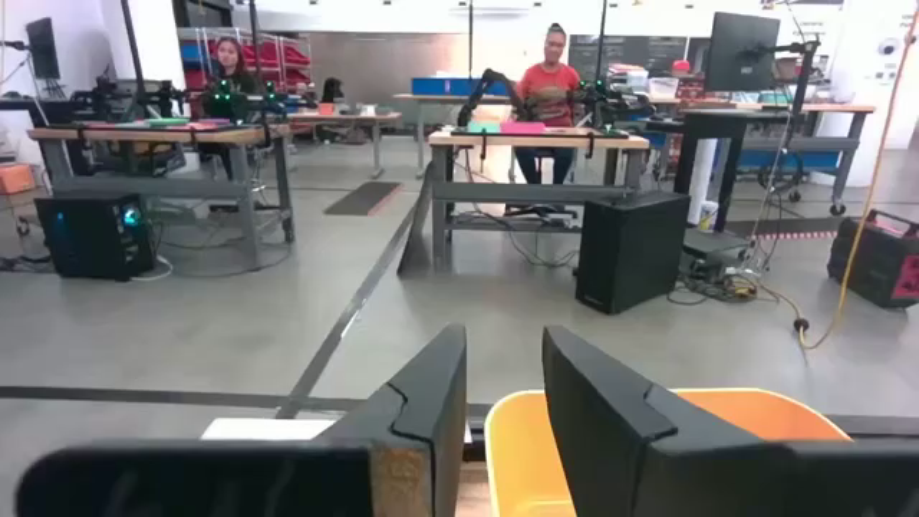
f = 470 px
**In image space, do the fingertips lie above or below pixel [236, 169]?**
below

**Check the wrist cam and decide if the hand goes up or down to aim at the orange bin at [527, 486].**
down

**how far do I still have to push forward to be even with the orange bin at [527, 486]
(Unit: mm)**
142

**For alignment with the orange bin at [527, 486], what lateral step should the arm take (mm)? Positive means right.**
+32

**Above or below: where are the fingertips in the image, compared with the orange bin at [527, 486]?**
above

